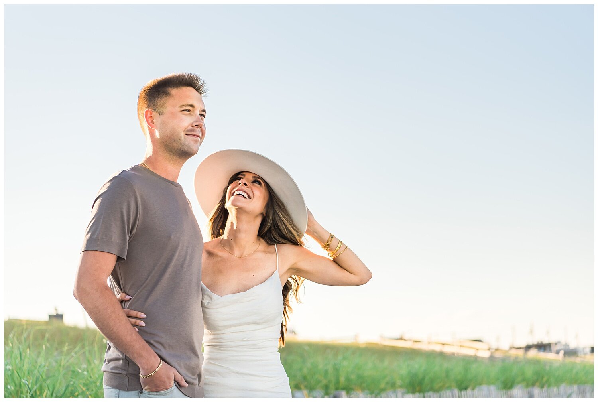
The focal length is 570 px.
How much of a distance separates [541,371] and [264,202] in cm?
705

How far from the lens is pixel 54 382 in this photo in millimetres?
4715

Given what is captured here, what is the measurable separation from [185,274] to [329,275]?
119cm

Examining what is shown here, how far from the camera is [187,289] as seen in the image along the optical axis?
2275 mm

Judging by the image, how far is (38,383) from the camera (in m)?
4.68

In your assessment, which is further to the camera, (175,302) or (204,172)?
(204,172)

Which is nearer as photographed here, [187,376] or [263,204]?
[187,376]

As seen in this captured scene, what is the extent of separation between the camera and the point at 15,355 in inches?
195

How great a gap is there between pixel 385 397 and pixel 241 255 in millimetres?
4793

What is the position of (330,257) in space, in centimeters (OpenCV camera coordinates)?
(18, 32, 330)

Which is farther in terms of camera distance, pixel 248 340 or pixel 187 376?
pixel 248 340

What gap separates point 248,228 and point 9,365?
9.73 feet

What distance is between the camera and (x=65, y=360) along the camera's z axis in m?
5.20

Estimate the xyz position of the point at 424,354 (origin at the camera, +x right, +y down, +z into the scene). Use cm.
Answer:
(191, 233, 870)

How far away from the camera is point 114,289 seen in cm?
227

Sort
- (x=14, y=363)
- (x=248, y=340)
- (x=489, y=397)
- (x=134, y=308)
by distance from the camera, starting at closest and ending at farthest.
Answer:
(x=134, y=308) → (x=248, y=340) → (x=14, y=363) → (x=489, y=397)

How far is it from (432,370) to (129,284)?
253 inches

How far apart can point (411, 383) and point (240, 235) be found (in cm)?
515

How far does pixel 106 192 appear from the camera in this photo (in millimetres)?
2141

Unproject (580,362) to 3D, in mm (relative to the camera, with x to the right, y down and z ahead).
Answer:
(4523, 2596, 9195)

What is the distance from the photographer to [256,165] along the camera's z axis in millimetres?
3289

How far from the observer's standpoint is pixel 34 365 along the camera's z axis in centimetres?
489

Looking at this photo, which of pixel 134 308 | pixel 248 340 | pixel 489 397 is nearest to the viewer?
pixel 134 308
